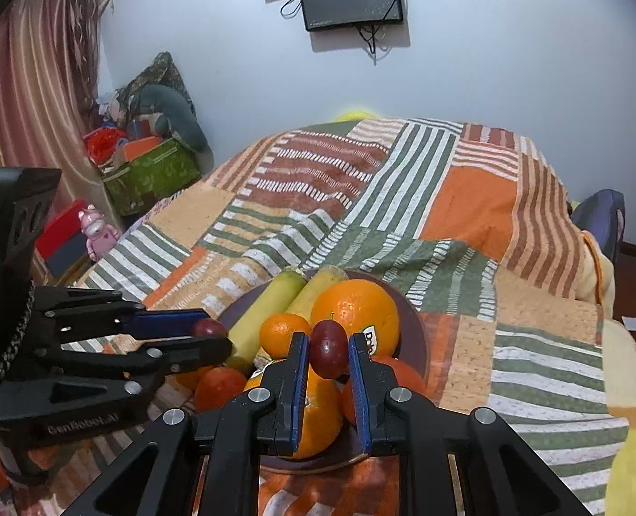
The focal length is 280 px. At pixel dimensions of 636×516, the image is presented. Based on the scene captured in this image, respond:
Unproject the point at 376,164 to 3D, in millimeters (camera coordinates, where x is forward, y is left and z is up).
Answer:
(428, -93, 152)

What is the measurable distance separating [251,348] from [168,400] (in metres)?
0.09

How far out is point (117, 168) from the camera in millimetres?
1145

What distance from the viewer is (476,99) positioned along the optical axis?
2.864 feet

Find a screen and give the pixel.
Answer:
(351, 2)

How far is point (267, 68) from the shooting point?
3.534ft

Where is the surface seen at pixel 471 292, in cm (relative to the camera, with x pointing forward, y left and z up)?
(23.3, -14.6, -3.1)

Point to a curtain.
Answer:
(33, 89)

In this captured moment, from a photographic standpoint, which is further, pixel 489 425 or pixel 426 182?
pixel 426 182

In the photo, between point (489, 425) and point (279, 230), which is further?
point (279, 230)

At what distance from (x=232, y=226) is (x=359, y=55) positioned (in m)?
1.01

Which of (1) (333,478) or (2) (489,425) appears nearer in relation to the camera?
(2) (489,425)

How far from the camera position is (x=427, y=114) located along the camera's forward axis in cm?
100.3

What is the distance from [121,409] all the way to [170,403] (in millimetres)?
146

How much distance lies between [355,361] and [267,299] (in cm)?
15.4

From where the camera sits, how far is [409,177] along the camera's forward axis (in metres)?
0.39

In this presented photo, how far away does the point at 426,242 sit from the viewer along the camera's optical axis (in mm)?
300

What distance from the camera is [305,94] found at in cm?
111.8

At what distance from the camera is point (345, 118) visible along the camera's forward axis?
111.9 centimetres

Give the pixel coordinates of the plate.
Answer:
[404,309]
